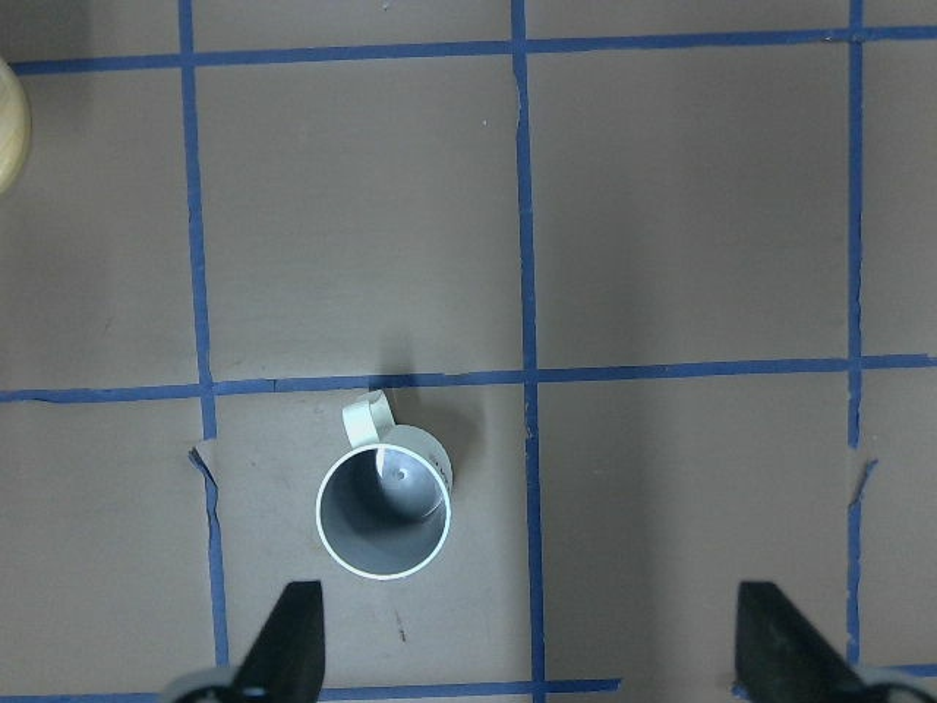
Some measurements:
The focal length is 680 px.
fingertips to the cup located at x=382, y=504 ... 35.8 cm
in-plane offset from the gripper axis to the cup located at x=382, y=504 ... left by 8.2 cm and down by 9.3 cm
